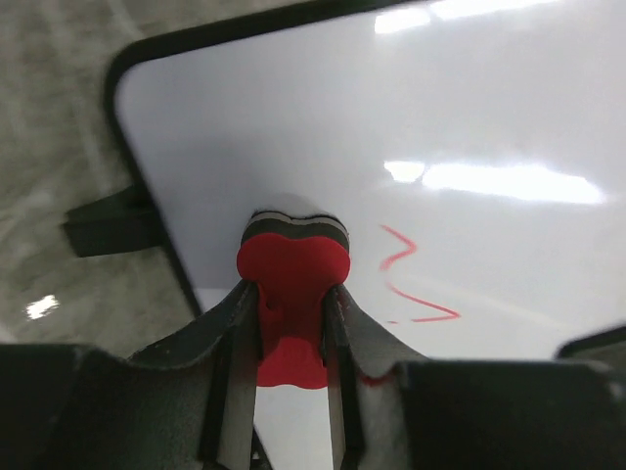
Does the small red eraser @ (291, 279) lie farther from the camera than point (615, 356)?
no
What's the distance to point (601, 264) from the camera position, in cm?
13.6 centimeters
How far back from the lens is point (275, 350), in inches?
5.2 inches
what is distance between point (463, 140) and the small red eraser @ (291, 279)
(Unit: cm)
6.8 centimeters
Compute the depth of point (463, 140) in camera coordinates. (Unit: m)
0.114 meters
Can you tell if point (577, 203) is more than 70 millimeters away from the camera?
yes
